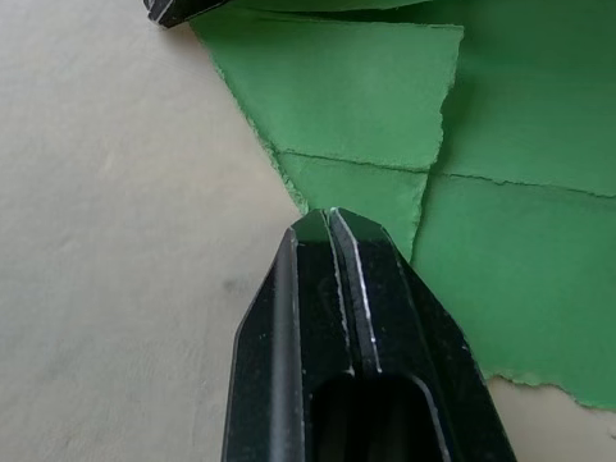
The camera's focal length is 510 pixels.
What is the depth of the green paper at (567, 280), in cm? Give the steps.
Physical size ≈ 3.8 cm
Edges: (550, 381), (583, 194)
Size in the image = √((583 - 550)² + (381 - 194)²) = 190 px
Depth = focal length · physical size / size in the image = 510 · 3.8 / 190 = 10.2 cm
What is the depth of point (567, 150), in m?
0.105
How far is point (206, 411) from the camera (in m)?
0.092
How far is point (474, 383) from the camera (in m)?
0.060
